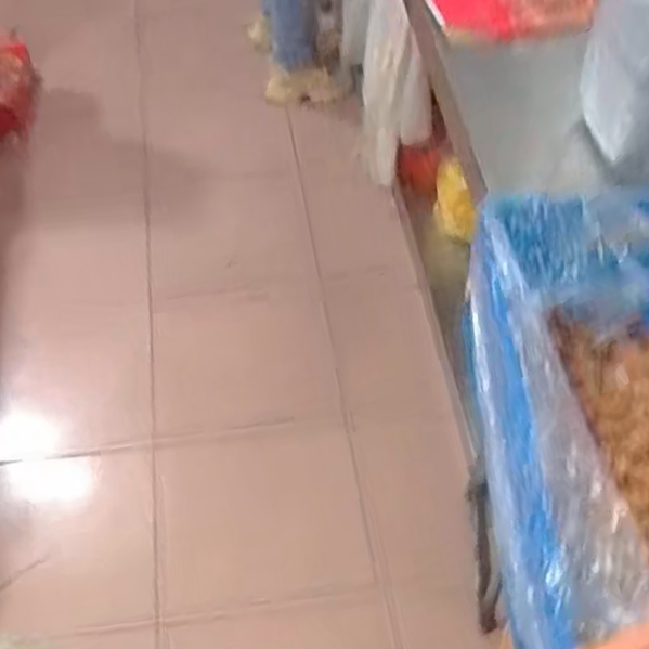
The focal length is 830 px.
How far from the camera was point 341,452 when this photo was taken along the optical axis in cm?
169.6

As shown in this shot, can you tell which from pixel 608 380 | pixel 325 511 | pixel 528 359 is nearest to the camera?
pixel 528 359

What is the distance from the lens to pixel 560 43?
1.591 meters

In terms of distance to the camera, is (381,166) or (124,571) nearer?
(124,571)

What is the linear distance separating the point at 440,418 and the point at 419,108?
0.724 m

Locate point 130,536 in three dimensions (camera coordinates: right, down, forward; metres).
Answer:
(-0.425, 0.465, 1.757)

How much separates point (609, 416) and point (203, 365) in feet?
3.777

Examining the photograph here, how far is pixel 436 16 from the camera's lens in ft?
5.245

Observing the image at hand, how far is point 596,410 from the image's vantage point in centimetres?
84.0

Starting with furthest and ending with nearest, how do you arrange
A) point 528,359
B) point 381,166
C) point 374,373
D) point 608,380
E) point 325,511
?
point 381,166 → point 374,373 → point 325,511 → point 608,380 → point 528,359

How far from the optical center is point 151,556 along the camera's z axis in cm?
173.6

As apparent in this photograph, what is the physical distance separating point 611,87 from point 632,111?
0.040m

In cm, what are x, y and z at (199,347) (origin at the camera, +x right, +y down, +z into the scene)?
(-27.5, 5.9, 185.8)

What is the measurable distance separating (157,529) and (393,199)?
1087mm

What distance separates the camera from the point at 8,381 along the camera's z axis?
6.492 feet

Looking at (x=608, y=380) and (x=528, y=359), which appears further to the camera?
(x=608, y=380)

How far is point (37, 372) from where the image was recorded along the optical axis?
198.5 centimetres

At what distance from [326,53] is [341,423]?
1.465 m

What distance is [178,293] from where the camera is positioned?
1.927 meters

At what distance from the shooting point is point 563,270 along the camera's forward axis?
877mm

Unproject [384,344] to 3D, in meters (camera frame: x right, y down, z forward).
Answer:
(0.144, 0.058, 2.045)

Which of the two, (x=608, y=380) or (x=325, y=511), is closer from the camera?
(x=608, y=380)

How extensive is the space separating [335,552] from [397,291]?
720 mm
